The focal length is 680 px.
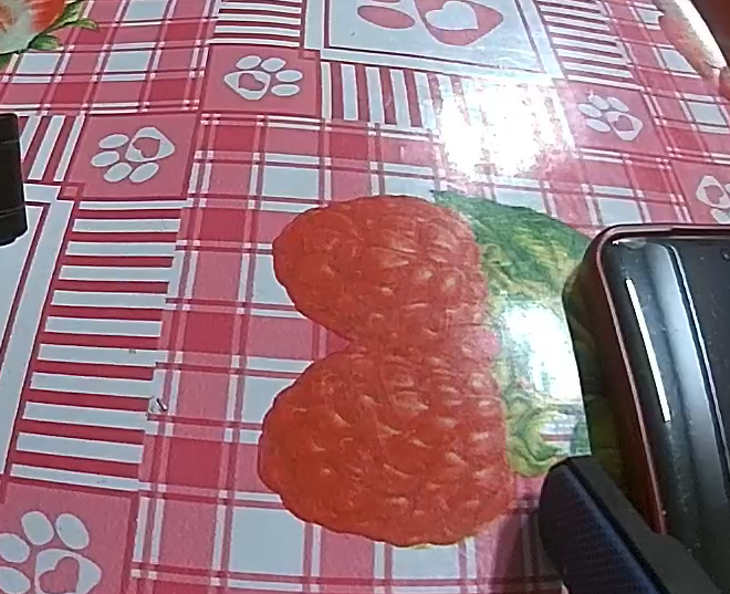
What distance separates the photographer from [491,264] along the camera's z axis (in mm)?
146

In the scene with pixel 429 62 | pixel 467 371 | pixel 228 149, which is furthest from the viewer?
pixel 429 62

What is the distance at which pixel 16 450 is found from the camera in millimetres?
109

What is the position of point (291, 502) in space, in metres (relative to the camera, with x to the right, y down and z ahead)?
(-0.012, 0.035, 0.113)

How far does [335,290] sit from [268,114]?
54 mm

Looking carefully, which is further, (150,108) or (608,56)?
(608,56)

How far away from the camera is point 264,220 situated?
14.5 centimetres

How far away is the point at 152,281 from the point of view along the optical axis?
133 millimetres

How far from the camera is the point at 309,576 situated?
10.6cm

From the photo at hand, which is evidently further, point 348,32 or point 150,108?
point 348,32

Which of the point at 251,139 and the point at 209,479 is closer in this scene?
the point at 209,479

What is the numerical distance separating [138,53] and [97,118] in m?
0.028

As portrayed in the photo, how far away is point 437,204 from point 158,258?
6.3cm

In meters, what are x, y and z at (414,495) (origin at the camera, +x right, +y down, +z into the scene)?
(0.009, 0.035, 0.116)

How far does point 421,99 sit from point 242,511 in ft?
0.376

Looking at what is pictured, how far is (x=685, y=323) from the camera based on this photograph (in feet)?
0.427

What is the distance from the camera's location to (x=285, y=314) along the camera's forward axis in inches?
5.23

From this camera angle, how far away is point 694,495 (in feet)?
0.360

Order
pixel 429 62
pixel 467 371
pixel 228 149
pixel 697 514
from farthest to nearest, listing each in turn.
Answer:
1. pixel 429 62
2. pixel 228 149
3. pixel 467 371
4. pixel 697 514

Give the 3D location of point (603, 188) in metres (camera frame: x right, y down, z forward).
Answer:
(0.061, -0.027, 0.165)

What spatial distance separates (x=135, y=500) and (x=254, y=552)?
2.2 cm

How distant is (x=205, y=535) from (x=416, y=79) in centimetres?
12.9

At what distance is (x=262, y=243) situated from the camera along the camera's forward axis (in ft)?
0.464
